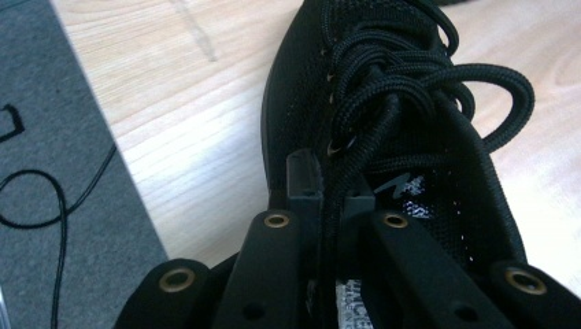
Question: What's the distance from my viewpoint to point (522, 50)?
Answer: 21.4 cm

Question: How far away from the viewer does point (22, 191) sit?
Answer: 91.2 cm

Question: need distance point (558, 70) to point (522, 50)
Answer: 2.7 cm

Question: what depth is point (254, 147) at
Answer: 18.5 cm

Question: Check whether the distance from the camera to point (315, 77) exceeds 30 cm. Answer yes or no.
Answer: no

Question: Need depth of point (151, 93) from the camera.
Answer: 19.5 cm

